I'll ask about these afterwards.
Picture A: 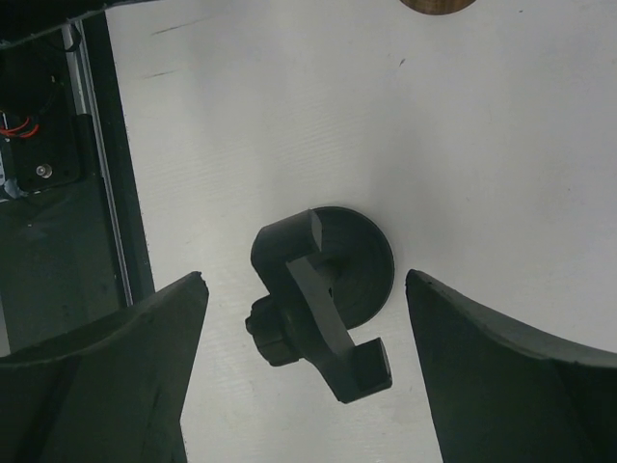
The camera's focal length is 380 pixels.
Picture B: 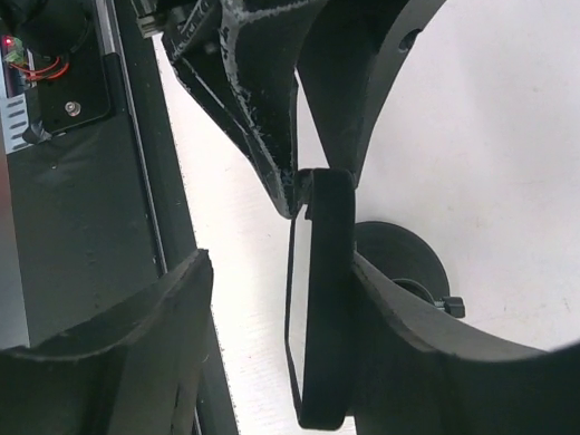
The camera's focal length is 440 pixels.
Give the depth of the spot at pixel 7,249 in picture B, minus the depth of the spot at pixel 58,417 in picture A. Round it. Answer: 0.33 m
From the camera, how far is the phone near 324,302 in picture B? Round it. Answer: 0.12 m
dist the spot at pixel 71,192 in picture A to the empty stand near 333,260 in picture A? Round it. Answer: 0.27 m
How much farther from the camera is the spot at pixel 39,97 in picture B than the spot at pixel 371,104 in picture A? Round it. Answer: 0.07 m
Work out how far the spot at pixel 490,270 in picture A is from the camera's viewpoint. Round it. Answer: 0.33 m
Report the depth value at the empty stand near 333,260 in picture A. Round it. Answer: 0.33 m
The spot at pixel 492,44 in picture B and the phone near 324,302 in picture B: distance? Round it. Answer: 0.34 m
